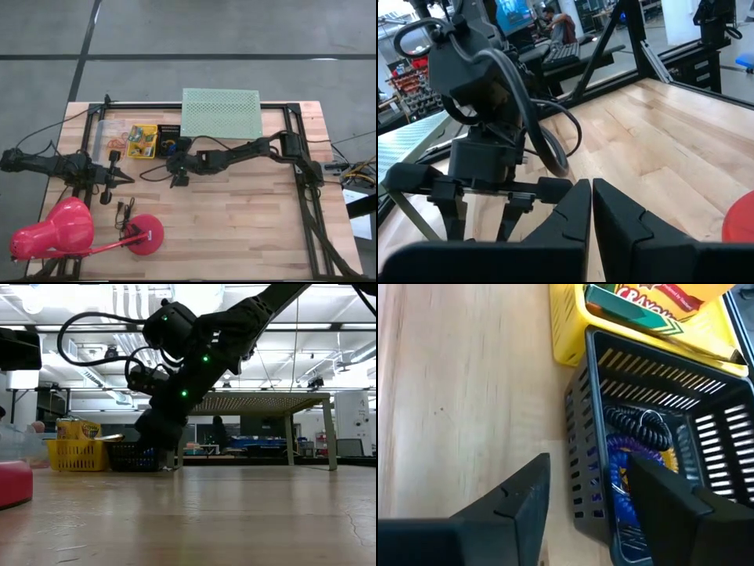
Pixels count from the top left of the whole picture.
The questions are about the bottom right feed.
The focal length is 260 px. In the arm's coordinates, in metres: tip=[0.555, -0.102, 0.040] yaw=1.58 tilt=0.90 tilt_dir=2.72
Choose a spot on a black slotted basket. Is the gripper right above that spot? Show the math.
Black slotted basket: pixel (689, 441)
Going straight down, the gripper lands at: (595, 466)
Gap right in the image ≈ 0.132 m
Gap up in the image ≈ 0.052 m
Image right, in the arm's axes = (cos(yaw), sin(yaw)) = (cos(1.58), sin(1.58)) = (-0.009, 1.000)
Image up, in the arm's axes = (-sin(yaw), cos(yaw)) = (-1.000, -0.009)
Move = gap right * image right + gap up * image up = 0.132 * (-0.009, 1.000) + 0.052 * (-1.000, -0.009) = (-0.053, 0.132) m
Goal = tip + move = (0.555, -0.102) + (-0.053, 0.132) = (0.502, 0.030) m
Length of the move = sqrt((-0.053)^2 + 0.132^2) = 0.142 m
Lined up (within 0.02 m)? 0.142 >= 0.02, so no
